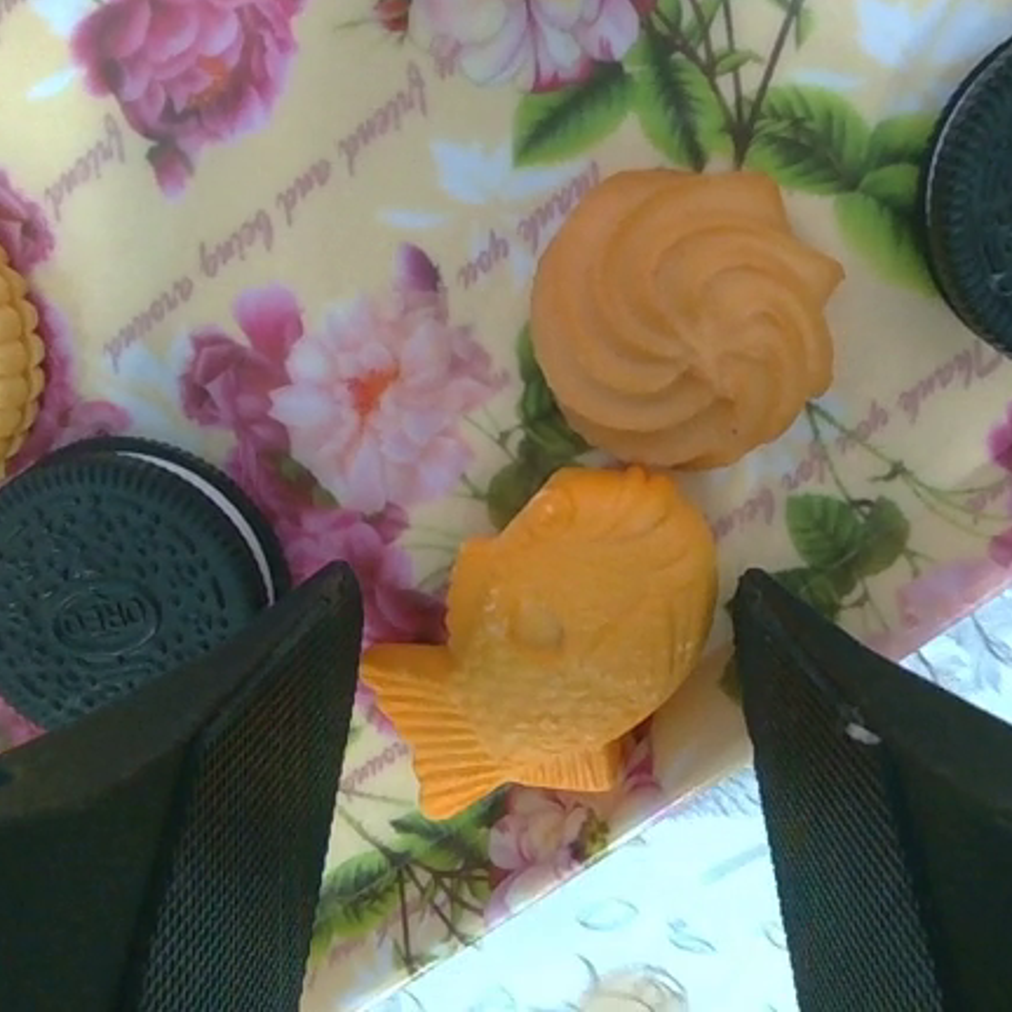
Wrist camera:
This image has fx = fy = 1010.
Input: 1.6 cm wide hole, the orange swirl at (682, 285) pass or not
(Y/N)
Output: N
Input: need distance the flowered rectangular tray at (273, 97) to the orange swirl at (682, 285)
Give it in centimetres.
Output: 6.3
